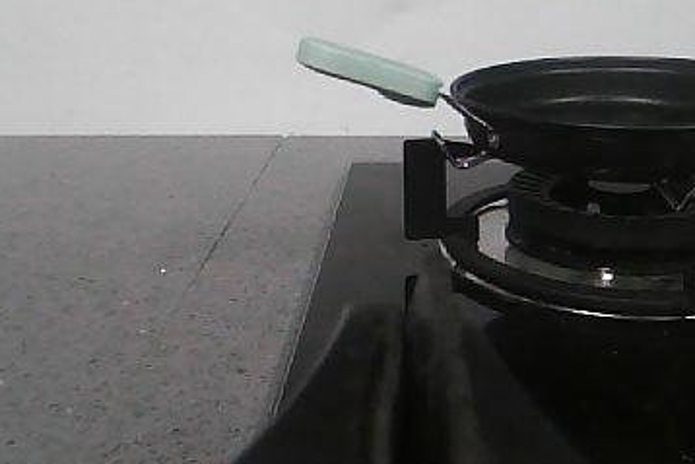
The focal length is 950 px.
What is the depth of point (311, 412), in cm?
9.1
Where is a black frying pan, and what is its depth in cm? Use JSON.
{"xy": [591, 129], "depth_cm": 37.5}
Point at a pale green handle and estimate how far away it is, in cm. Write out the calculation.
Pixel: (404, 82)
Opposite edges: (300, 48), (438, 94)
Apparent size = √((438 − 300)² + (94 − 48)²) = 145 px
Real size ≈ 5.8 cm
Depth = focal length × real size / apparent size = 950 × 5.8 / 145 = 38.0 cm
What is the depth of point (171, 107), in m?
0.743
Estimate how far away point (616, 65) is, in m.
0.525
